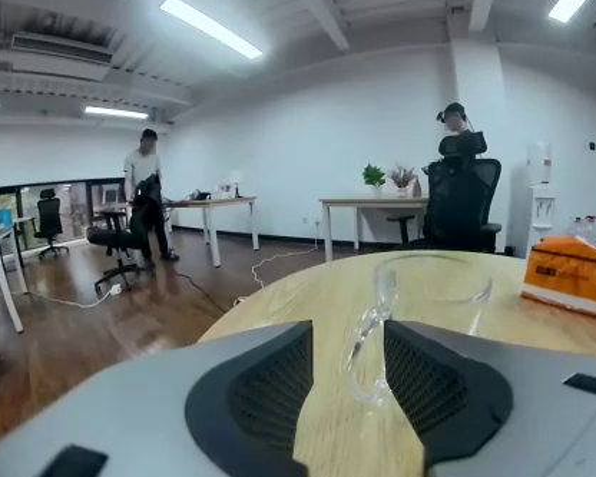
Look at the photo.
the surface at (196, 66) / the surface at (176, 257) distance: 10 feet
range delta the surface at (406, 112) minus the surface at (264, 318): 6 feet
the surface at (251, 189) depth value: 12 feet
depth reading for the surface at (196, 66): 10 feet
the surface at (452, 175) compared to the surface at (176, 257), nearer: The surface at (452, 175)
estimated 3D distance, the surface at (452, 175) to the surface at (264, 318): 5 feet
